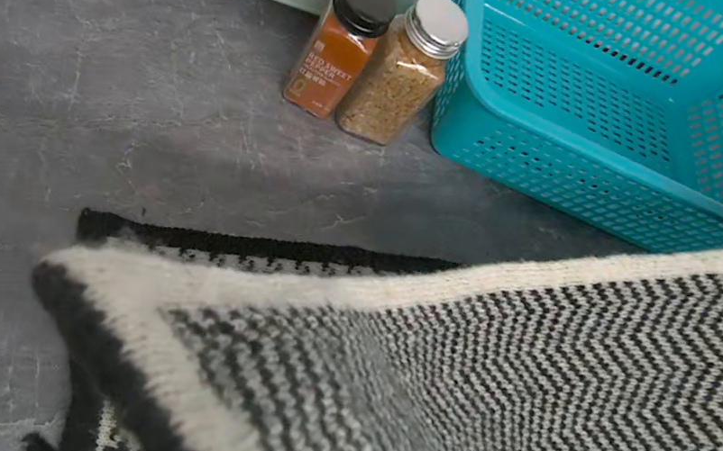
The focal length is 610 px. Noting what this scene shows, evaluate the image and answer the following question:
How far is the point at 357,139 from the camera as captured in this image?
1.626ft

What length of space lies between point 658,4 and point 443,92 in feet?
0.822

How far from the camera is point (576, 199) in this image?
1.774 ft

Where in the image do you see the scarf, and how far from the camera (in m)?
[653,433], 0.183 m

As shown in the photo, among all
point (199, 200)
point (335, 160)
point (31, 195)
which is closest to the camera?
point (31, 195)

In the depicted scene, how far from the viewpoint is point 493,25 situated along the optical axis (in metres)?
0.629

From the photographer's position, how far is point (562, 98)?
63.3 cm

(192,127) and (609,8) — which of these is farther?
(609,8)

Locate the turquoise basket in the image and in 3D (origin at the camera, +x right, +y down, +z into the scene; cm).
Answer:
(606, 60), at (24.0, -15.9, 66.8)

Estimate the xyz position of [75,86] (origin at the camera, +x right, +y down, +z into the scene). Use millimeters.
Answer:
(-203, -92, 395)

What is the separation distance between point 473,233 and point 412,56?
0.157 meters

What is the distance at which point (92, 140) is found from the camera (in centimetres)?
38.8

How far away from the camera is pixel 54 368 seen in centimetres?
32.7

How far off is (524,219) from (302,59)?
233mm

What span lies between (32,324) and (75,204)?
0.078m

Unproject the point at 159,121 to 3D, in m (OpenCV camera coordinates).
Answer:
(-0.148, -0.070, 0.417)

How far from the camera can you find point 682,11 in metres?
0.622

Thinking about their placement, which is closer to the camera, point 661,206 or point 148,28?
point 148,28

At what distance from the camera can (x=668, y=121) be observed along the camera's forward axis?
27.60 inches
